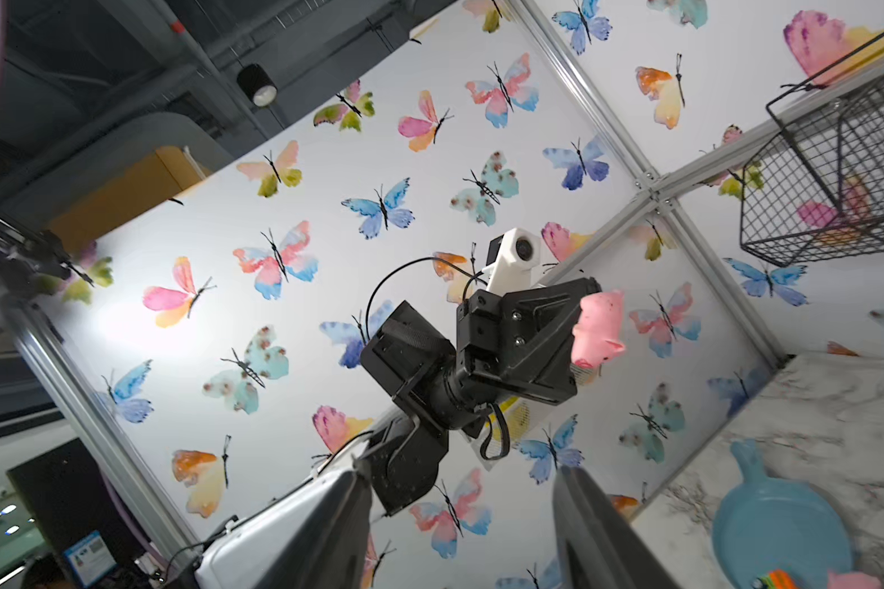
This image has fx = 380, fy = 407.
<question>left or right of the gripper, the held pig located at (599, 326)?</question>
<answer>Right</answer>
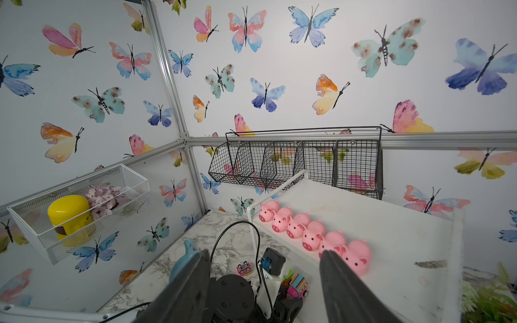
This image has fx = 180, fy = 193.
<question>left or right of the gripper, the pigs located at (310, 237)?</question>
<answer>Right</answer>
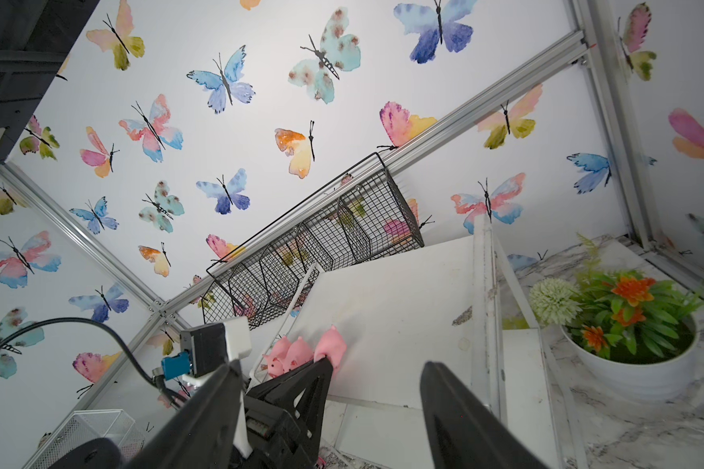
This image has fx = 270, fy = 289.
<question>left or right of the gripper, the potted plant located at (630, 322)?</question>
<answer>Right</answer>
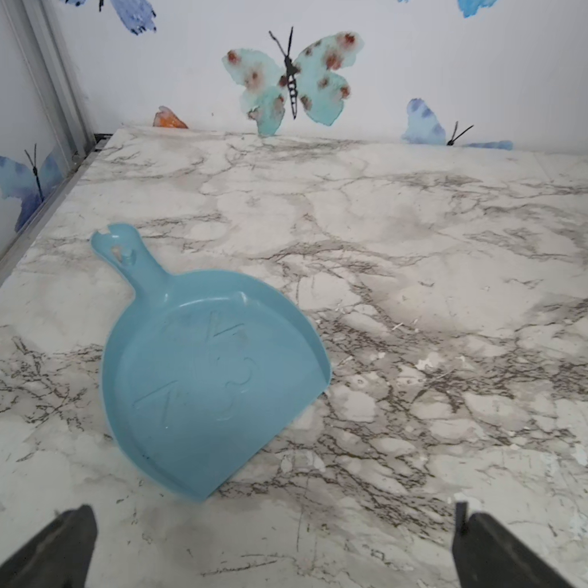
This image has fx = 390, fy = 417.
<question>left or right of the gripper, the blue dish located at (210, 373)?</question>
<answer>Left</answer>
